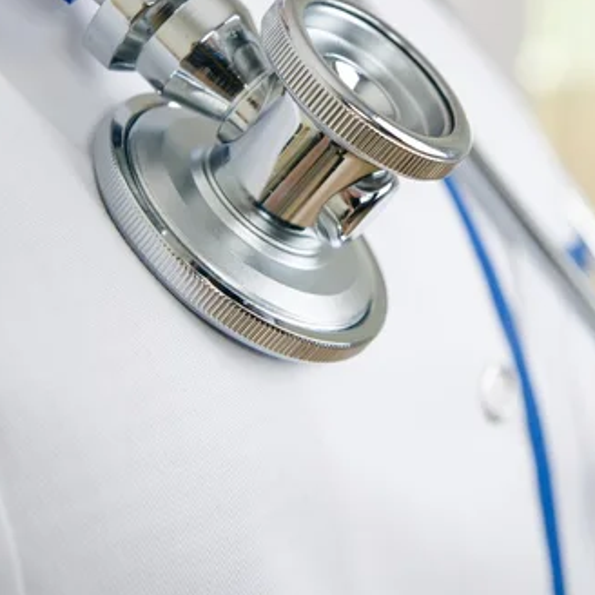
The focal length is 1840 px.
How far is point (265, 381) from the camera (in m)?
0.241
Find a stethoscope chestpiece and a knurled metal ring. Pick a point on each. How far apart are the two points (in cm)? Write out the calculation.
Stethoscope chestpiece: pixel (274, 160), depth ≈ 23.1 cm
Knurled metal ring: pixel (187, 263), depth ≈ 22.6 cm
Offset in the image plane ≈ 1.6 cm
Depth offset = 23.1 - 22.6 = 0.5 cm
Straight-line distance = √(offset in the image plane² + depth offset²) = √(1.6² + 0.5²) = 1.7 cm
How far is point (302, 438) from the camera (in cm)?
24.4
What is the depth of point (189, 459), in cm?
22.9
